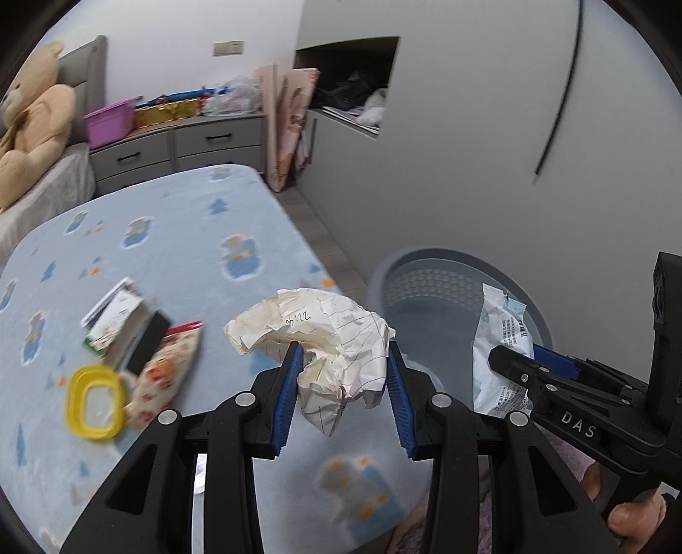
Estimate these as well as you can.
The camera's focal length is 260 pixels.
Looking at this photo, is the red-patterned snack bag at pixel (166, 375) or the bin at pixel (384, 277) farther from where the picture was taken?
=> the bin
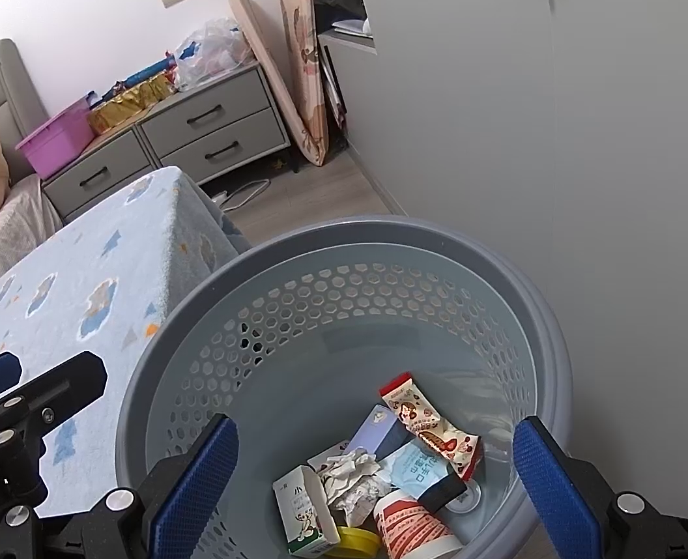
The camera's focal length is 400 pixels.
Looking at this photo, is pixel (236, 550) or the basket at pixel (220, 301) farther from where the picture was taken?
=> the basket at pixel (220, 301)
